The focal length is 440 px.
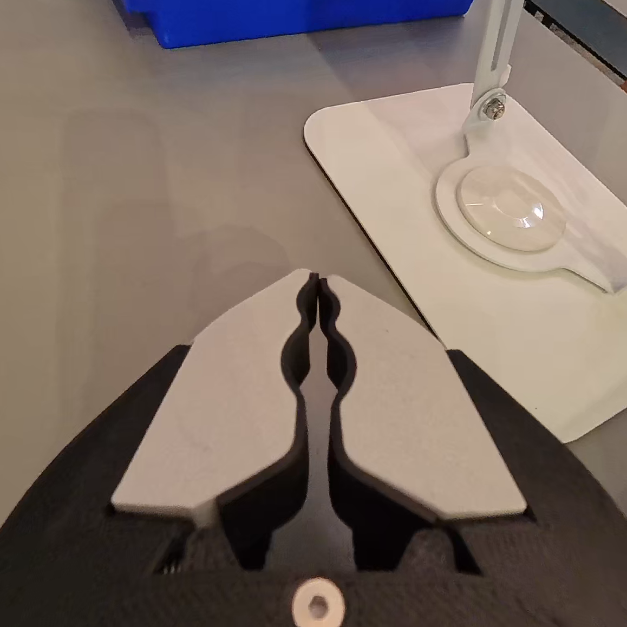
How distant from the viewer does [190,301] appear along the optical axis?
194 mm

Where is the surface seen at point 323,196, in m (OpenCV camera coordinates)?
(0.006, -0.065, 0.239)

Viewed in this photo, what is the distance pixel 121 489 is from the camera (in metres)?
0.07

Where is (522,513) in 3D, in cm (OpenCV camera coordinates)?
(3.1, 3.0, 6.5)

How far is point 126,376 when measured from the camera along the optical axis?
0.17 metres

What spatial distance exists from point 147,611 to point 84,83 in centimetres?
28.9

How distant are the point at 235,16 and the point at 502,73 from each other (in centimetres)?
17.4

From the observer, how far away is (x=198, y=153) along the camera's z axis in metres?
0.24

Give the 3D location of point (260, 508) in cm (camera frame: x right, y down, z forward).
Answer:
(-0.8, 3.1, 7.0)

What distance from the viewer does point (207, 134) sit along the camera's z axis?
0.818 ft

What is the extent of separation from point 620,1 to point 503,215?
0.41 meters

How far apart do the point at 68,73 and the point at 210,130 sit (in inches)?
3.68

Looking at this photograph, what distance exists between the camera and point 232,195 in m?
0.23

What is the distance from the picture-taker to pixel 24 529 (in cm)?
6.2

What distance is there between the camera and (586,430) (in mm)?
186

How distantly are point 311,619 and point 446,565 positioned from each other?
19 millimetres

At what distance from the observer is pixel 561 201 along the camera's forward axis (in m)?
0.26
